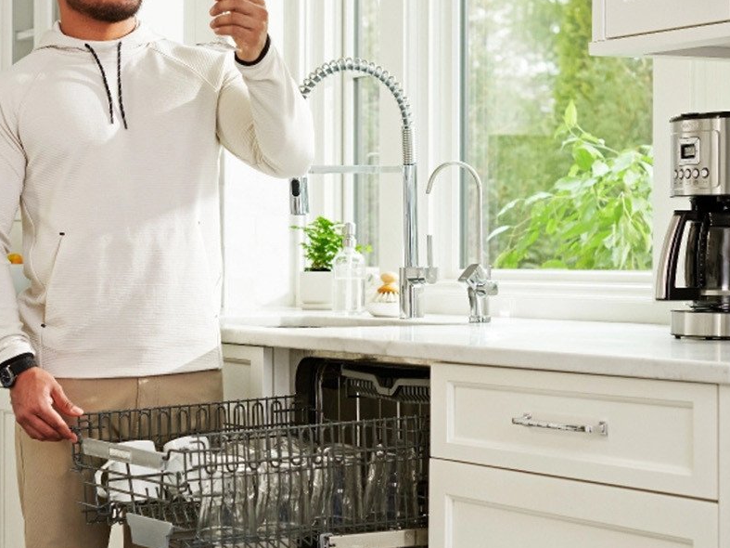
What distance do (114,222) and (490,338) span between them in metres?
0.68

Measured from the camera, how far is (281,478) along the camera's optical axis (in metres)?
2.52

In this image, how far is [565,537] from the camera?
2378mm

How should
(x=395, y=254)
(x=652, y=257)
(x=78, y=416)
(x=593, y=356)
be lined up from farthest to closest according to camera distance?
1. (x=395, y=254)
2. (x=652, y=257)
3. (x=78, y=416)
4. (x=593, y=356)

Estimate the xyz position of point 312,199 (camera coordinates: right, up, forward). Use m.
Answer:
(-0.13, 0.19, 4.16)

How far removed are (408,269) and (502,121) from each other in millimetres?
524

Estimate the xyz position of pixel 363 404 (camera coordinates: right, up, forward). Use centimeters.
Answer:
(0, -26, 323)

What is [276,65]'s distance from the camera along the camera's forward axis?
2.79m

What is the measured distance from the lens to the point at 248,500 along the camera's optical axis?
2488mm

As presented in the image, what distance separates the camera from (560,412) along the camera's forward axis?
237 cm

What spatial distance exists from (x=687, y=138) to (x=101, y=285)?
1011mm

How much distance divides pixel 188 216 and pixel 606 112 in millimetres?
995

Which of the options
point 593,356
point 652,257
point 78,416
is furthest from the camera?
point 652,257

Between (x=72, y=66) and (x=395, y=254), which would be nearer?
(x=72, y=66)

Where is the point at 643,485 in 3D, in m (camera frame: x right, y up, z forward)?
(0.37, -0.28, 2.24)

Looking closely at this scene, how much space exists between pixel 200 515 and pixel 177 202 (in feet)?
2.21

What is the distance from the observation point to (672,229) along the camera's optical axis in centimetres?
269

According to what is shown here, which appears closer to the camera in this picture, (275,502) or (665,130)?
(275,502)

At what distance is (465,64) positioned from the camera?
382 centimetres

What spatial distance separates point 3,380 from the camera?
2800mm

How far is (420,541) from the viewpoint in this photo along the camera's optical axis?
2646 millimetres

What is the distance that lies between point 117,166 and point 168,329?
0.30 meters
